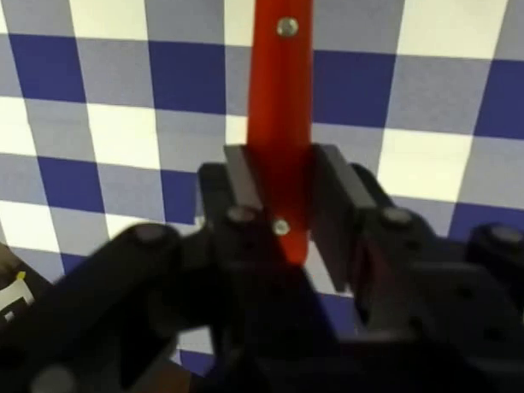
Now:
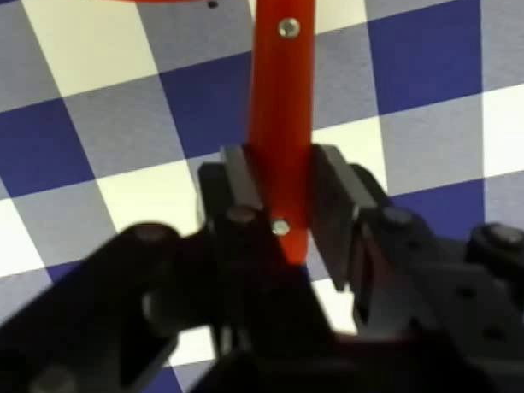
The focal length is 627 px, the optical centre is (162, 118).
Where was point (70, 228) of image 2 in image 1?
[184, 7]
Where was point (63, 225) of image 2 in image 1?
[179, 2]
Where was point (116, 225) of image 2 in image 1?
[226, 16]
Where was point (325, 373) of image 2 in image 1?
on the gripper
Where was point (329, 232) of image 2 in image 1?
on the gripper
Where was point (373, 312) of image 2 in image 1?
on the gripper
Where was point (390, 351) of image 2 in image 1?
on the gripper
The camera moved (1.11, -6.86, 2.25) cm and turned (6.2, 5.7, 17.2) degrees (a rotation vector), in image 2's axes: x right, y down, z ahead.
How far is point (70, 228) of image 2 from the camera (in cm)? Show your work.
In image 1: (184, 7)
Lens distortion: small
Without the rotation = (184, 7) rotated by (-6.2, -5.7, -17.2) degrees = (99, 82)
Shift in y = 82 - 228 = -146 px
Pixels from centre = 82 - 118 = -36 px
Depth = (focal length * move down - pixels from centre * move ahead) / shift = (627 * (-6.86) - (-36) * 2.25) / (-146) = (-4301.22 - (-81)) / (-146) = -4220.22 / (-146) = 28.9 cm
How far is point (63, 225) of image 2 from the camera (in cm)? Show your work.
In image 1: (179, 2)
Lens distortion: small
Without the rotation = (179, 2) rotated by (-6.2, -5.7, -17.2) degrees = (93, 79)
Shift in y = 79 - 225 = -146 px
Pixels from centre = 79 - 118 = -39 px
Depth = (focal length * move down - pixels from centre * move ahead) / shift = (627 * (-6.86) - (-39) * 2.25) / (-146) = (-4301.22 - (-87.75)) / (-146) = -4213.47 / (-146) = 28.9 cm
